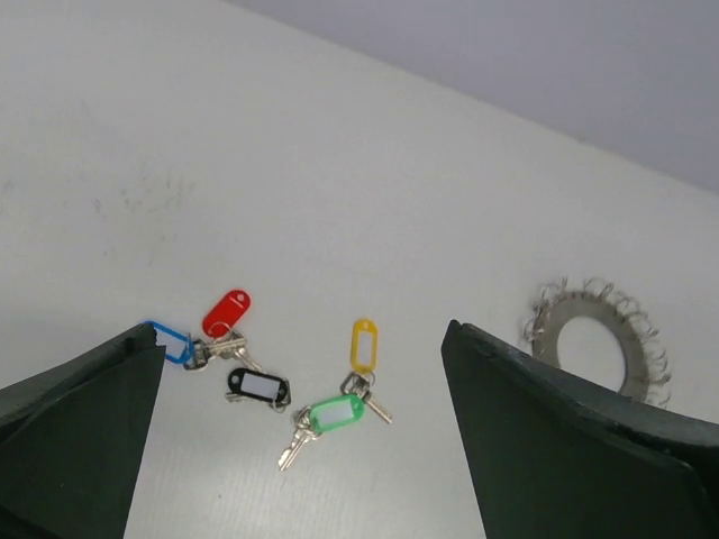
<question>Quick one: is the green key near (335, 412) leftward of the tool tip?</question>
<answer>No</answer>
<question>In which direction and by how much should the end effector translate sideways to align with the yellow-tagged key near (364, 328) in m? Round it.</question>
<answer>Right by 0.05m</answer>
<question>What's the approach distance from the fingertips to the yellow-tagged key near (364, 328) in m? Round it.</question>
<answer>0.16m</answer>
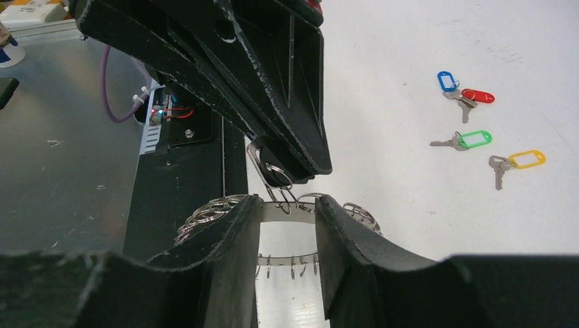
<question>Quick one: is the green-tagged key near (479, 138) leftward of the tool tip?</question>
<answer>No</answer>
<question>In which direction and by how much should the end effector translate sideways to align with the yellow-tagged key near (525, 160) in m? Round it.</question>
<answer>Right by 0.32m</answer>
<question>What's the approach distance from the fingertips to the yellow-tagged key near (525, 160) in m? Round it.</question>
<answer>0.18m</answer>
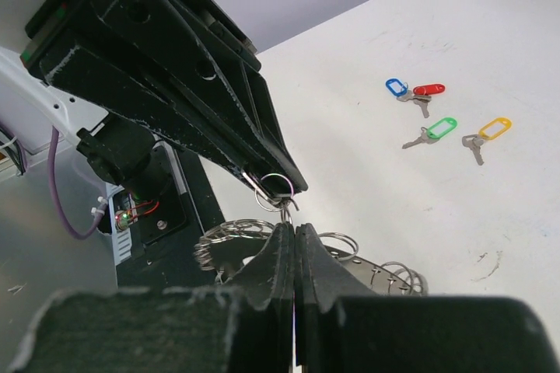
<question>Quick one: is the yellow-tagged key near (498, 126) leftward of the tool tip?</question>
<answer>No</answer>
<question>What's the approach distance from the fingertips to the yellow-tagged key near (498, 126) in m? Round it.</question>
<answer>0.28m</answer>
